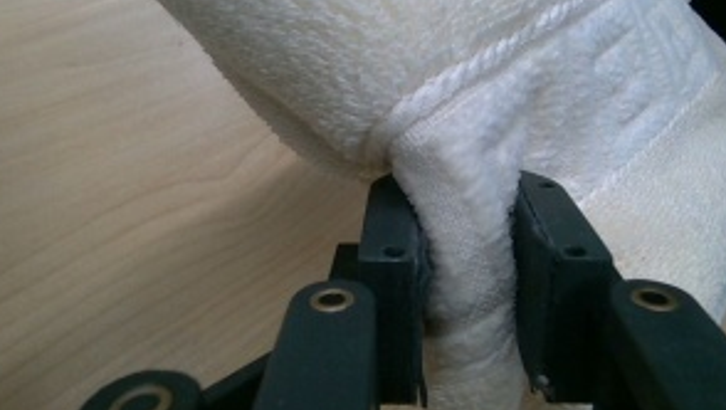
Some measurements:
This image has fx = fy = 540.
Which is the more distant of the spot at <598, 384> and the spot at <208, 324>?
The spot at <208, 324>

depth check: the spot at <265, 8> vs the spot at <55, 334>, which is farther
The spot at <55, 334>

What distance separates the spot at <574, 16> from the spot at <55, 334>? No need to be exact.
203 millimetres

please estimate depth for the spot at <574, 16>
No need to be exact.
113 millimetres

Camera-to-spot at <107, 100> range? No need to be exact.
278 millimetres

Can you tell how far the spot at <685, 142> is from the camera? No need to be exact.
135 millimetres

Find the distance between the spot at <685, 142> and the spot at <265, 8>. No need to be exact.
114 millimetres

